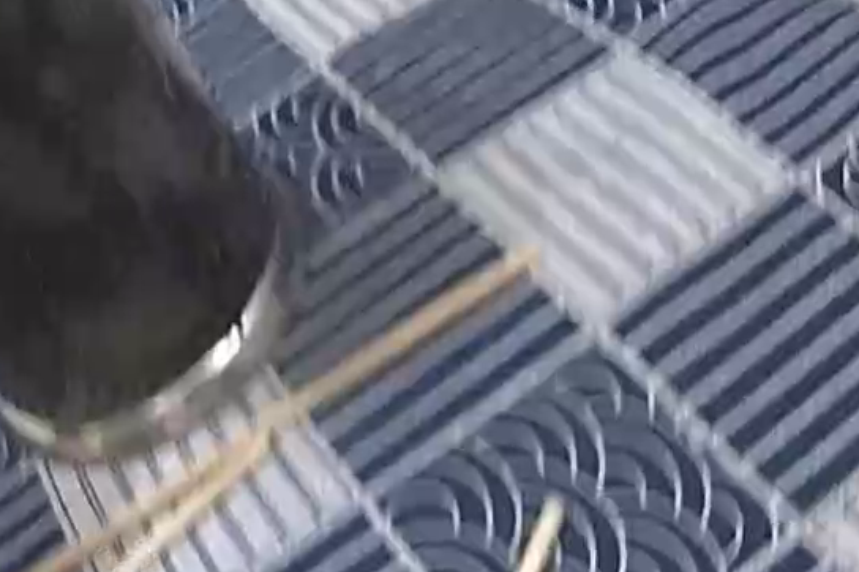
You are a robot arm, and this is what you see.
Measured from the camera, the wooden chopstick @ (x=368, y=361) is 259 millimetres away.
